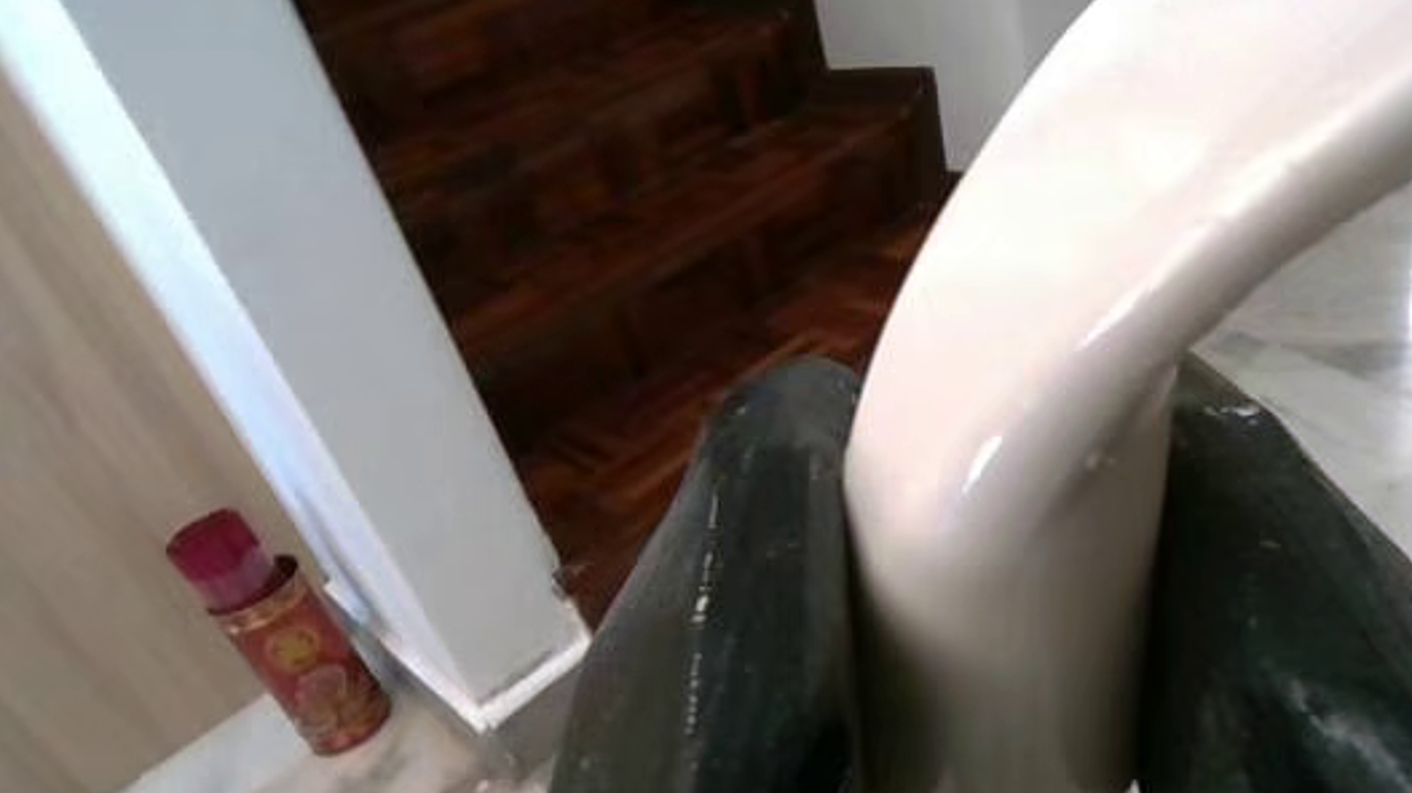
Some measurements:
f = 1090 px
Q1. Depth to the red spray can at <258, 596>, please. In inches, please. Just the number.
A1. 45.1

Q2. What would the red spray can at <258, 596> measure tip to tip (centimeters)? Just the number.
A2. 30.8

